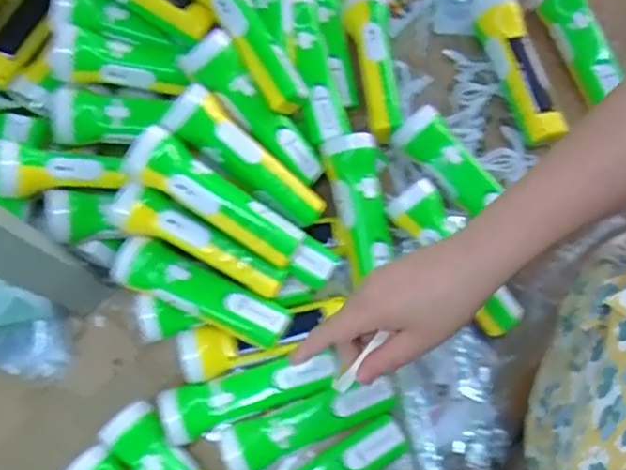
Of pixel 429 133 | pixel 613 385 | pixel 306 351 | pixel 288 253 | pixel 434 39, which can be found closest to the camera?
pixel 613 385

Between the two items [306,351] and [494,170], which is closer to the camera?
[306,351]

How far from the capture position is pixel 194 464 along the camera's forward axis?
639 mm

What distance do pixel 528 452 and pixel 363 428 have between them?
0.542 feet

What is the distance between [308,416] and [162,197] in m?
0.250

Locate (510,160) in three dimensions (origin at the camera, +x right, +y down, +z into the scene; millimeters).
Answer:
(217, -82, 712)

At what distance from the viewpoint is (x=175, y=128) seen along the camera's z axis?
61.3 cm

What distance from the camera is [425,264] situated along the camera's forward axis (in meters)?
0.453

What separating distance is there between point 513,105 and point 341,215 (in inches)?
10.09

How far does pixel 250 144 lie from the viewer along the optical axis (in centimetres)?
63.2

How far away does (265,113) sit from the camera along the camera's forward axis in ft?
2.112

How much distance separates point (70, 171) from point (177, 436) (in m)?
0.275

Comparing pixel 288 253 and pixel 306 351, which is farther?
pixel 288 253

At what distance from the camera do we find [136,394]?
68.4 cm

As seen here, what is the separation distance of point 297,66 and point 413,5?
0.219 meters

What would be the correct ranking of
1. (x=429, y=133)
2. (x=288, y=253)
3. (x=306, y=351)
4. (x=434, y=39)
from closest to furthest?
(x=306, y=351) < (x=288, y=253) < (x=429, y=133) < (x=434, y=39)

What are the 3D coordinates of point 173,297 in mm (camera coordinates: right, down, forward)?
(-135, 61, 629)

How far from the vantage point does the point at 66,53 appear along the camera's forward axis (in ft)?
2.044

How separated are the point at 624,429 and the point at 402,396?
14.56 inches

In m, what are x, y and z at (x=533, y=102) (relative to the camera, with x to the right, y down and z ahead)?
(0.246, -0.148, 0.721)

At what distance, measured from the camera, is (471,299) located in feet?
1.412

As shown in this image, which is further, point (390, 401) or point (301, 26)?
point (301, 26)

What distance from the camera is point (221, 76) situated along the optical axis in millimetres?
623
